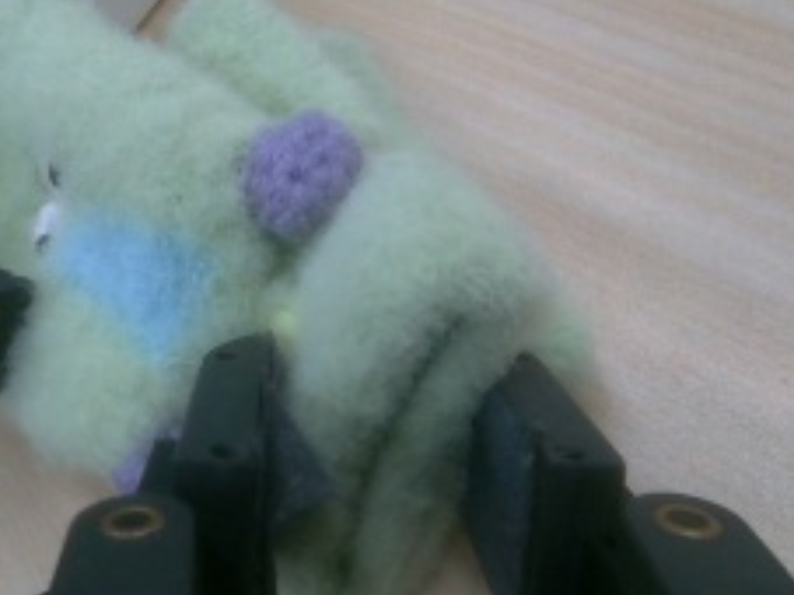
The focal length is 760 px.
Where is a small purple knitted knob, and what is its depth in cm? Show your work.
Location: (306, 173)
Endpoints: (251, 217), (340, 127)
Size in the image = √((340 − 251)² + (217 − 127)²) = 127 px
Physical size ≈ 1.5 cm
Distance = focal length × physical size ÷ size in the image = 760 × 1.5 ÷ 127 = 9.0 cm
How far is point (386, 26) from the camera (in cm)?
15.9
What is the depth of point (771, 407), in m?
0.102
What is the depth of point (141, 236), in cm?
9.3
